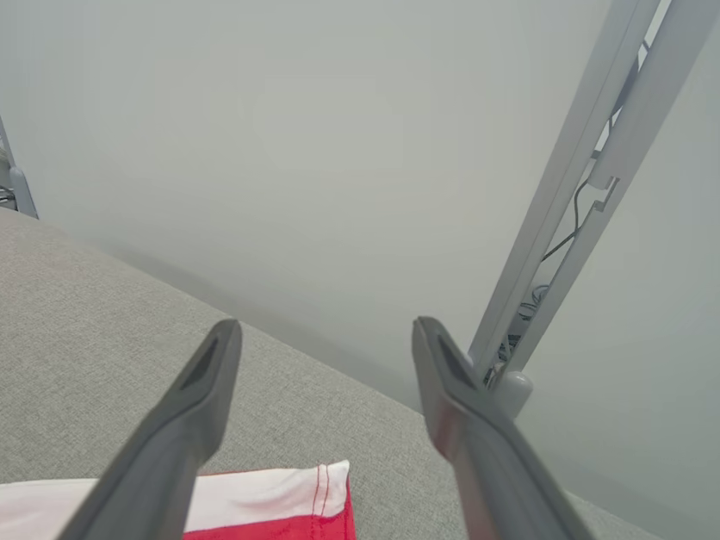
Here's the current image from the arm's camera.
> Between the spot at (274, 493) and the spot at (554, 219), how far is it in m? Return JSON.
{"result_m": 0.38}
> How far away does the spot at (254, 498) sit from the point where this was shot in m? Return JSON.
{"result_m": 0.21}
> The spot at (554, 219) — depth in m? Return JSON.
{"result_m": 0.46}
